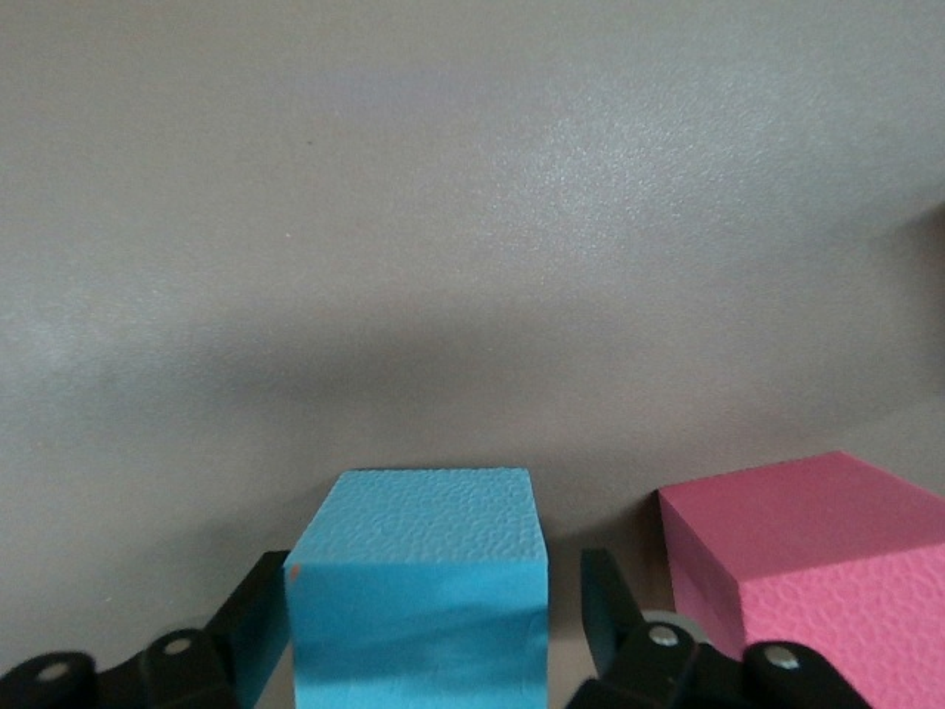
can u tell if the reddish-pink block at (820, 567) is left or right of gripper right
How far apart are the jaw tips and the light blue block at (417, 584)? roughly 0.041 meters
